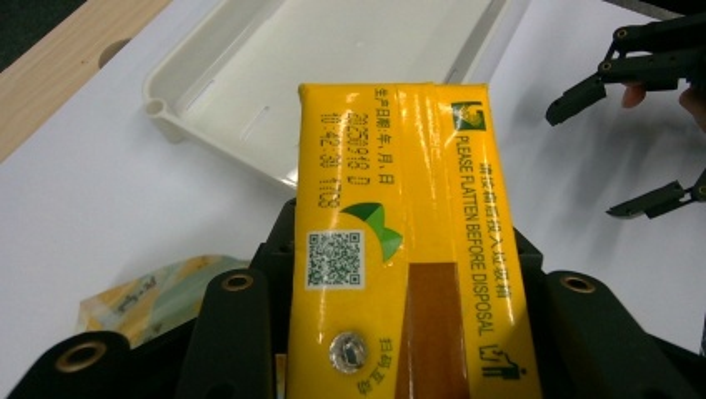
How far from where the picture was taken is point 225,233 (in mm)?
258

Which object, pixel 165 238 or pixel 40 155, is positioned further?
pixel 40 155

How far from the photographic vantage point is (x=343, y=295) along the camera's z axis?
0.221ft

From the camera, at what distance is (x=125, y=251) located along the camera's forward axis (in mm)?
251

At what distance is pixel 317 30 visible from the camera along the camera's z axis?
1.079 ft

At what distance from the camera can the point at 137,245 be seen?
0.829 feet

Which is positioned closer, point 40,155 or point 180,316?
point 180,316

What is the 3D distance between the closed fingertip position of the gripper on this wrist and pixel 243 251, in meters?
0.167

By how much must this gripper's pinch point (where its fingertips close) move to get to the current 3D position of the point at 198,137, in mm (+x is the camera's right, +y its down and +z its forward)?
(-115, -51, 134)

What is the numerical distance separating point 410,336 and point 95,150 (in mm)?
307

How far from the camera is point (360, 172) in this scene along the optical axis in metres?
0.076

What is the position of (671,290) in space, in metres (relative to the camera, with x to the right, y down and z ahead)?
(0.224, 0.064, 0.252)

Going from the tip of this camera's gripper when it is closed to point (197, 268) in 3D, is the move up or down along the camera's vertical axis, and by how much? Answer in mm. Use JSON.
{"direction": "down", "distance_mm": 23}

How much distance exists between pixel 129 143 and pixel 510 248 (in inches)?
11.83

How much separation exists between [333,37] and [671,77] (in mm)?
249

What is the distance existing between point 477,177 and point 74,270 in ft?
0.916

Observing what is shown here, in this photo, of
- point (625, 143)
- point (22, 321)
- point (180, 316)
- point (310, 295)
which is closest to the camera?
point (310, 295)

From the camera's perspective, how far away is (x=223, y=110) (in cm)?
29.6

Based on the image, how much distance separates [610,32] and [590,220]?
196 millimetres

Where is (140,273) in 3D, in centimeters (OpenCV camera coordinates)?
(-14.6, 5.1, 24.6)

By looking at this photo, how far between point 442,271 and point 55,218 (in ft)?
0.975

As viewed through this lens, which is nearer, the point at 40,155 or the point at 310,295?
the point at 310,295

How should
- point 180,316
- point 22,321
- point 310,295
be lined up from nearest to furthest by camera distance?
point 310,295 < point 180,316 < point 22,321

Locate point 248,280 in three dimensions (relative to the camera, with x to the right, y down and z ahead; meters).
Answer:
(-0.021, 0.016, 0.072)

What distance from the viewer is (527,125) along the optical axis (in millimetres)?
297

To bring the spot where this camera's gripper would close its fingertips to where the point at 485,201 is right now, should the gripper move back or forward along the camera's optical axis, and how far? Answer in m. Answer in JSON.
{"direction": "back", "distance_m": 0.038}

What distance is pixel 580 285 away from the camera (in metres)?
0.070
